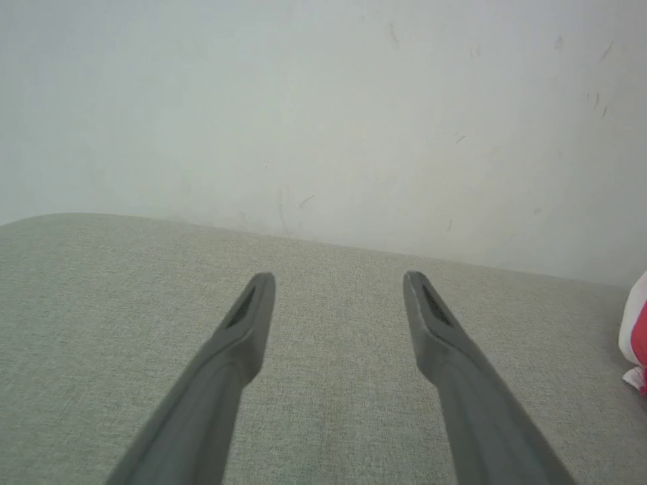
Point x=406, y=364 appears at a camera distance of 9 inches.
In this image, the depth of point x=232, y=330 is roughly 3 inches.
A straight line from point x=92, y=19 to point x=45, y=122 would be 6 inches long.
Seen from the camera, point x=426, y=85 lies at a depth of 16 inches.
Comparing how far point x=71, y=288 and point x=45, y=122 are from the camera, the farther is point x=45, y=122.
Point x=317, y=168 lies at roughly 19 inches from the camera.
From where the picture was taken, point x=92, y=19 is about 15 inches away.
